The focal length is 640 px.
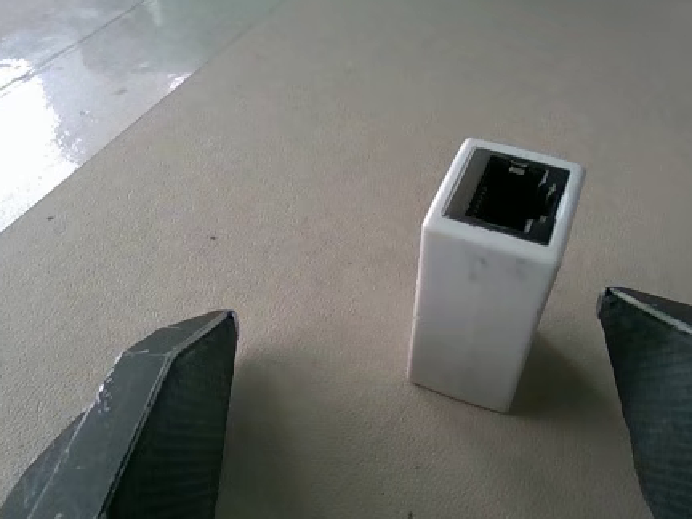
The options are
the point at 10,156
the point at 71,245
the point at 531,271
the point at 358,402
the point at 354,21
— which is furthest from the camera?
the point at 354,21

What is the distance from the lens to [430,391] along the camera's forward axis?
0.332 ft

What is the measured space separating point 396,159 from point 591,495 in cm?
8.1

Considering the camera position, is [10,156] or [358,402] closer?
[358,402]

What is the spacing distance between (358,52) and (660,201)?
8.8 centimetres

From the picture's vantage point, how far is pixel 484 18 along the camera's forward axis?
0.18m

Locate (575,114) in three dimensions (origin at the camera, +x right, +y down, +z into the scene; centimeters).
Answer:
(5.5, -3.4, 15.0)

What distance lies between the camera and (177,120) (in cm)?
15.6

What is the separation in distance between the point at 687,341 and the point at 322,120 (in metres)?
0.10

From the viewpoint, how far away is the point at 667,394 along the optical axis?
8.1 centimetres

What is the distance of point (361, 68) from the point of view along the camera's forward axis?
168 mm

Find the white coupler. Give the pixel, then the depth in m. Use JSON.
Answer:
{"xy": [490, 282], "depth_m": 0.081}

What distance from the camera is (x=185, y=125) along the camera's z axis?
154mm

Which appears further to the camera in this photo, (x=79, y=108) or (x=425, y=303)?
(x=79, y=108)

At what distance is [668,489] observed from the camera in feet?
0.26

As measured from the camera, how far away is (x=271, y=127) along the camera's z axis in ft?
0.50

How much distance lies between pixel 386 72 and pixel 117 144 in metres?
0.07

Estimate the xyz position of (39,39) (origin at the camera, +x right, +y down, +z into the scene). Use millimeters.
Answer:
(-89, -64, 187)
